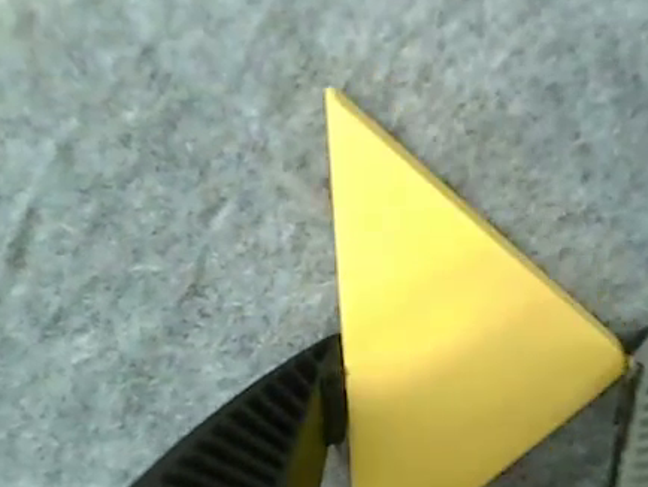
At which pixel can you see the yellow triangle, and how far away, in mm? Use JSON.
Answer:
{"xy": [412, 286], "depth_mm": 105}

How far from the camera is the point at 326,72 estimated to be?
0.10 metres

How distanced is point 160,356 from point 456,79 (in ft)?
0.22

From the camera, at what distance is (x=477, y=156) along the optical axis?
100 mm

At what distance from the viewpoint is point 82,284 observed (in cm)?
11.1

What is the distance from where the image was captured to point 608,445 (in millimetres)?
127

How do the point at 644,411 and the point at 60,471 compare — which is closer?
the point at 644,411

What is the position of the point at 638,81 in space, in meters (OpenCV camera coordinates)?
(0.045, -0.023, 0.095)

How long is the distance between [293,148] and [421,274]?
28mm

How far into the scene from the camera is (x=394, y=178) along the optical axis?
0.10 meters

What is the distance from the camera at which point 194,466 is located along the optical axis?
0.307 ft

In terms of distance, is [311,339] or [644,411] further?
[311,339]

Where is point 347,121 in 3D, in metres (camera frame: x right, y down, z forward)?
(0.003, -0.017, 0.095)

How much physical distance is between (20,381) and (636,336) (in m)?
0.11

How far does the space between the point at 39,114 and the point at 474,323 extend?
0.235 ft

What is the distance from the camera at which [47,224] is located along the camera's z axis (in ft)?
0.35

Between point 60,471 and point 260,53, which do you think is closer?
point 260,53

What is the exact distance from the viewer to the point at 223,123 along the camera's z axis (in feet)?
0.32
